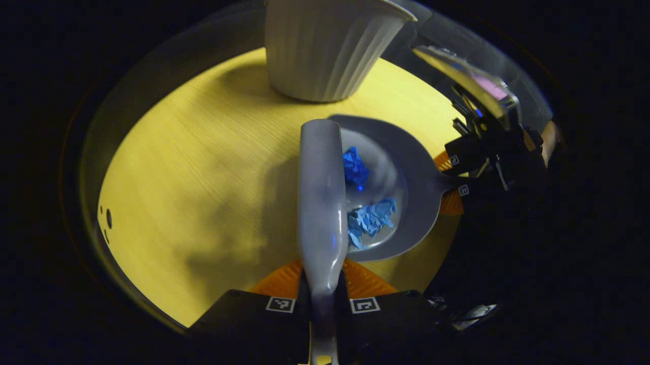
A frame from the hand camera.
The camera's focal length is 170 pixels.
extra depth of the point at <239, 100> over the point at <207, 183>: 1.8 in
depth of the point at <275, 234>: 7.2 in
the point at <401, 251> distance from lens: 5.9 in
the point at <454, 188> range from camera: 6.3 in
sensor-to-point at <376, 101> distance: 11.0 in
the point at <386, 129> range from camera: 8.0 in
